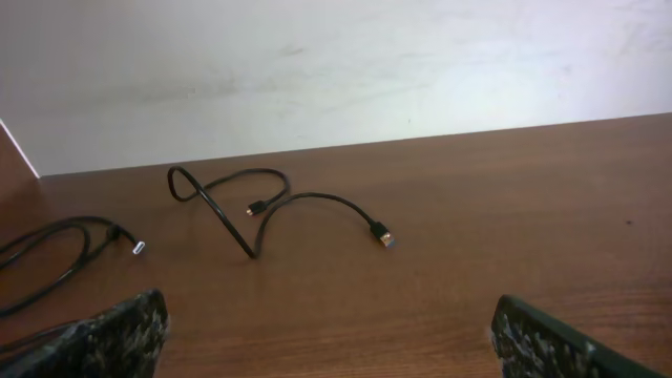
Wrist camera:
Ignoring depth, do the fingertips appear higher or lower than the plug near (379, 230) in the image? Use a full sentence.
In the image, the fingertips appear lower than the plug near (379, 230).
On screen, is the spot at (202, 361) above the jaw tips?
No.
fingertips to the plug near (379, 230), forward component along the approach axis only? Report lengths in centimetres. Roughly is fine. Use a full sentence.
Counting only the direction the gripper points, the plug near (379, 230) is ahead of the jaw tips by 26 cm.
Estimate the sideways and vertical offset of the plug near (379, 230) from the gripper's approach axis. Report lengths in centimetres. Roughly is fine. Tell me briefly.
Move 5 cm to the right and 14 cm down.
